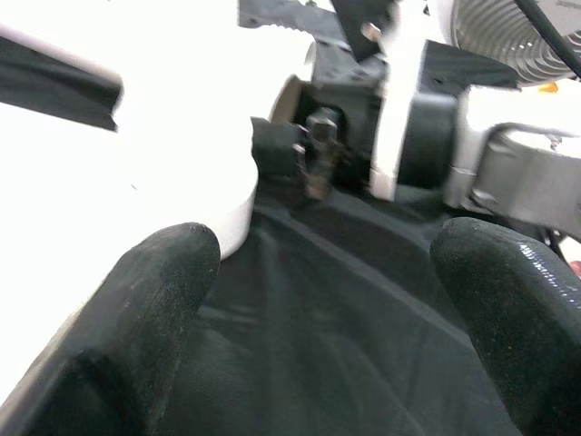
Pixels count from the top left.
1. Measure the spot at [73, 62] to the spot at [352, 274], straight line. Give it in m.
0.184 m
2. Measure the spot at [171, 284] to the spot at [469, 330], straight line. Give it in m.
0.066 m
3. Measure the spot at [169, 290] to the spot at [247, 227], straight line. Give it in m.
0.075 m
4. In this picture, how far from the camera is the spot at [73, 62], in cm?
19.1 cm
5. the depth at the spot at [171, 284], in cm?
7.1 cm
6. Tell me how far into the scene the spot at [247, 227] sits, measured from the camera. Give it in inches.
5.7 in
